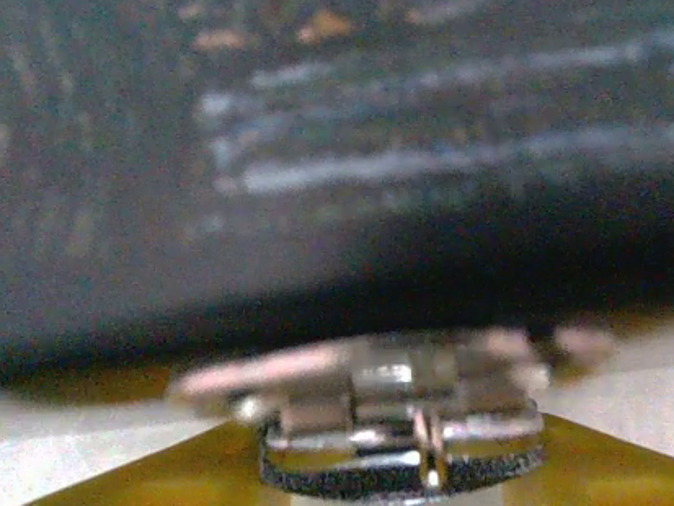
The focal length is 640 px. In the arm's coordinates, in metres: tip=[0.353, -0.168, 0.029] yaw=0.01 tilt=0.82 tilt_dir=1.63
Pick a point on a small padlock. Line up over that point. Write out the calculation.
Small padlock: pixel (402, 410)
Going straight down, the gripper lands at: (400, 450)
Error right in the picture ≈ 0.002 m
Error up in the picture ≈ 0.004 m
Picture right, in the arm's axes = (cos(yaw), sin(yaw)) = (cos(0.01), sin(0.01)) = (1.000, 0.010)
Picture up, in the arm's axes = (-sin(yaw), cos(yaw)) = (-0.010, 1.000)
Move = error right × picture right + error up × picture up = 0.002 × (1.000, 0.010) + 0.004 × (-0.010, 1.000) = (0.002, 0.004) m
Target = tip + move = (0.353, -0.168) + (0.002, 0.004) = (0.355, -0.164) m
Length of the move = √(0.002² + 0.004²) = 0.004 m
Already lined up (within 0.02 m)? 0.004 < 0.02, so yes
